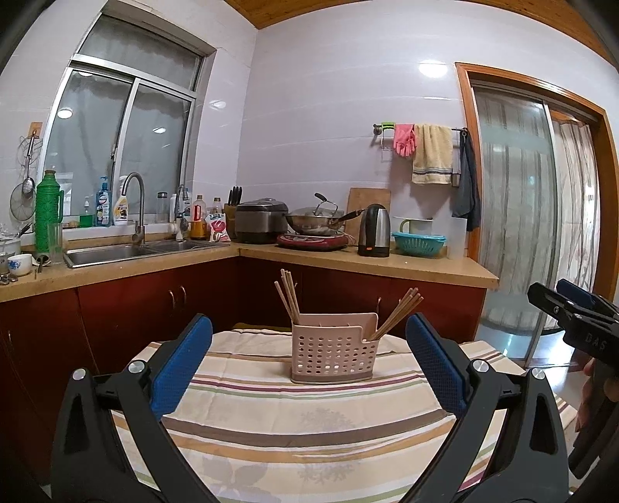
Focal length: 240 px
Input: In this picture, how far from the camera is the striped-cloth bench located at (309, 425) (m)?
Output: 0.336 metres or so.
Input: How far off is the striped-cloth bench located at (309, 425) from the pink perforated plastic utensil caddy located at (333, 350) (m)?
Output: I get 0.162 metres.
Input: what depth is the pink perforated plastic utensil caddy located at (333, 350) at
Use m.
Output: That's 0.448 metres.
Input: Check whether the surface at (248, 402) lies at a greater depth than the surface at (320, 124).
Output: No
Input: For this image, determine the depth of the surface at (382, 232). Use m.
Output: The camera is 1.009 metres from the surface at (382, 232).
Input: What's the camera depth reading for the surface at (266, 183) (m)?
Output: It's about 1.710 metres away.
Input: What's the camera depth reading for the surface at (301, 76) (m)?
Output: Roughly 1.499 metres.
Input: How much distance separates the camera from the surface at (204, 346) (m)?
Output: Roughly 0.098 metres from the viewpoint.
